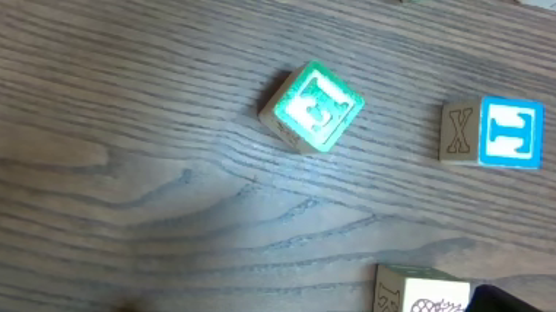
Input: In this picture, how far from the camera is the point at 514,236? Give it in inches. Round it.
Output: 10
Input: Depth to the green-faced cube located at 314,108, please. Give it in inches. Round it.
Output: 8
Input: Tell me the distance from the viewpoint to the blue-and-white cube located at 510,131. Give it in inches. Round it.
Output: 9
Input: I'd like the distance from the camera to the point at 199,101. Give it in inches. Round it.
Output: 9
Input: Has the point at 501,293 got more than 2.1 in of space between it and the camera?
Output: yes
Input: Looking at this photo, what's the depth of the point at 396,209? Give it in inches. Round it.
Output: 10
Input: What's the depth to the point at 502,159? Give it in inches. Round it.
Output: 9
